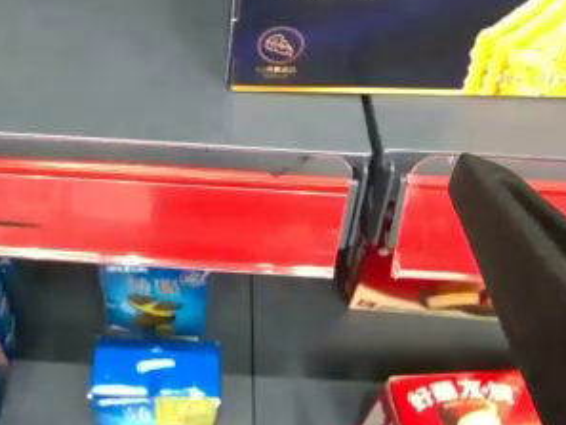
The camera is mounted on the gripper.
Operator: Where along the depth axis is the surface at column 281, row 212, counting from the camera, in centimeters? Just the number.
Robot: 24.2
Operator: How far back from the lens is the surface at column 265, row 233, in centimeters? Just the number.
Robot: 24.6
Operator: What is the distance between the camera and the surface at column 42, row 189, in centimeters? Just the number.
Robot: 22.4
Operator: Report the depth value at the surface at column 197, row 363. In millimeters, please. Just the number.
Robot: 480
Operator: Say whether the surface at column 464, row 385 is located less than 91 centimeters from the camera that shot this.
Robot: yes
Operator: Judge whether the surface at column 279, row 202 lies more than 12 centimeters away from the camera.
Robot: yes
